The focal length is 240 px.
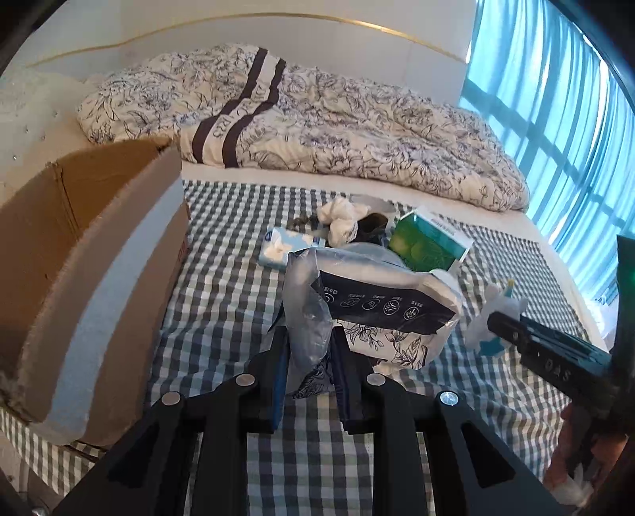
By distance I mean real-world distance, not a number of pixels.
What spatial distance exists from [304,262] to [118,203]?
0.125 metres

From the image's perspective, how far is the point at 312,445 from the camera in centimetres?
15.5

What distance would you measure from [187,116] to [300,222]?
0.491m

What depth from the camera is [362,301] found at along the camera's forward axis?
0.400 ft

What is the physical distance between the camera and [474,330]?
0.189 m

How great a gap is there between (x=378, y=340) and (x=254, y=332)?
13.0 centimetres

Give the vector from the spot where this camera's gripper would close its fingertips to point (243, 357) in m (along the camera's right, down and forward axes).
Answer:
(-0.059, 0.043, 0.079)

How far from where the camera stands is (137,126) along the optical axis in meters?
0.505

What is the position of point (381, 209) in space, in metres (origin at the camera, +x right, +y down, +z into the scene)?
(0.127, -0.109, 0.404)

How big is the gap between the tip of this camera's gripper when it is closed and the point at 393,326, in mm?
50

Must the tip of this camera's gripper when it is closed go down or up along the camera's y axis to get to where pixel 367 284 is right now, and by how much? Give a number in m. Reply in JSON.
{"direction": "up", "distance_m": 0.029}

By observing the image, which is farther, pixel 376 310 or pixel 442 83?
pixel 442 83

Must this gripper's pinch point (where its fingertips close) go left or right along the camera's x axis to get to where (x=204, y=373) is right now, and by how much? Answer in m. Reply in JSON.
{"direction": "left", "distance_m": 0.091}

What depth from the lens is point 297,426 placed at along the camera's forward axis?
167mm

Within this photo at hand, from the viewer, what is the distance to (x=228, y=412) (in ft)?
0.195

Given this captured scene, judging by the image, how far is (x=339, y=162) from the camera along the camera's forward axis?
503mm

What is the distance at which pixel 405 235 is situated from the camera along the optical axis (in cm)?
27.2

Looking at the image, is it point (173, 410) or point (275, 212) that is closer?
point (173, 410)

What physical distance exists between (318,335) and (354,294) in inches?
1.15

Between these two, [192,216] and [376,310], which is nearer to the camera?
[376,310]

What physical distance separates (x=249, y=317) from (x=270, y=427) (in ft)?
0.586

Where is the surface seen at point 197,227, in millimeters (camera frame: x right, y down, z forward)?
(-166, -68, 336)

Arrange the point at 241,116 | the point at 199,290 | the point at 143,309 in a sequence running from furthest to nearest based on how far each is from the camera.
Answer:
1. the point at 241,116
2. the point at 199,290
3. the point at 143,309

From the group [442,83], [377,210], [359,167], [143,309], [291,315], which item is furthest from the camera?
[442,83]

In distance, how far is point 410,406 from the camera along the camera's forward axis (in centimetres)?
6.1

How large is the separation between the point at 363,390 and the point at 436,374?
7.63 inches

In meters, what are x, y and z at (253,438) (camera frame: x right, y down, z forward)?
(-0.042, 0.128, 0.155)
